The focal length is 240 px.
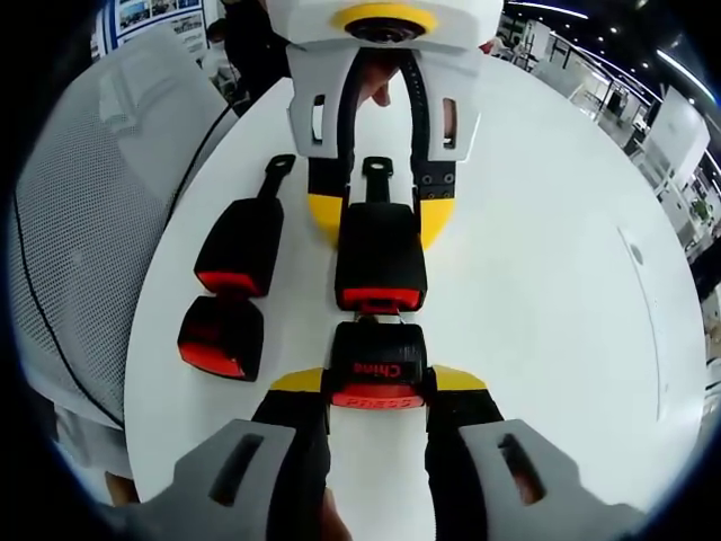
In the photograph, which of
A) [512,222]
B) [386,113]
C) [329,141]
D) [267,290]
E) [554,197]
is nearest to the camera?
[329,141]

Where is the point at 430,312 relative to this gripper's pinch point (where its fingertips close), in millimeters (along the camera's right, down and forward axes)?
(38, -33, 25)

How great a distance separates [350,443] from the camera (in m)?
0.109

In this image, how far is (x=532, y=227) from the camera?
19.5cm

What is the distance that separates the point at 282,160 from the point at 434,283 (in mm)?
187

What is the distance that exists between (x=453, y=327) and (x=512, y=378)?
5.7cm

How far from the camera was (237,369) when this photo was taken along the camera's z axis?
108 mm

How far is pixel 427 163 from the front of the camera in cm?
12.0

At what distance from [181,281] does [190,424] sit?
115 mm

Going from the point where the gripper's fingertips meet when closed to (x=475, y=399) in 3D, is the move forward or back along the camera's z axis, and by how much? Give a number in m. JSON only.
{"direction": "back", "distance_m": 0.051}

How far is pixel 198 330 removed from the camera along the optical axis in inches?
4.25

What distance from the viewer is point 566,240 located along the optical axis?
0.622 ft

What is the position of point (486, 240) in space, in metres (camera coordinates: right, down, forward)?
(0.100, -0.024, 0.182)

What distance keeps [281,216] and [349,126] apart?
0.088 metres

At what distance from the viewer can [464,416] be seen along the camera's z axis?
0.065 meters

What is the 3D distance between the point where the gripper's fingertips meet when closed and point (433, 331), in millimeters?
47

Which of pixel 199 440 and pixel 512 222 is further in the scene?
pixel 512 222

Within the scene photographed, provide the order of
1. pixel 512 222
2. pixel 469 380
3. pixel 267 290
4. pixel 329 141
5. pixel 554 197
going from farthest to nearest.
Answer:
pixel 554 197 > pixel 512 222 > pixel 267 290 > pixel 329 141 > pixel 469 380

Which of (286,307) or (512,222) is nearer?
(286,307)

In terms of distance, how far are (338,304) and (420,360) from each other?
0.185ft

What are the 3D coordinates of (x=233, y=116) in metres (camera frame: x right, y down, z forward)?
(-0.208, -0.237, 0.272)

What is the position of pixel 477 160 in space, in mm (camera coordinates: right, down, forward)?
(130, -129, 242)

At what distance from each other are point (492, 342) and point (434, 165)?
0.119 m

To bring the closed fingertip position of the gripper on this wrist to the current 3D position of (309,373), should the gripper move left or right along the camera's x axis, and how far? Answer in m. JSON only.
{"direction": "left", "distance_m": 0.030}

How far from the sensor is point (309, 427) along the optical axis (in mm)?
62

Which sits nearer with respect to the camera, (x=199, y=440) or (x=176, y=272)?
(x=199, y=440)

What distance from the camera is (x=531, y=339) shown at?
0.140 metres
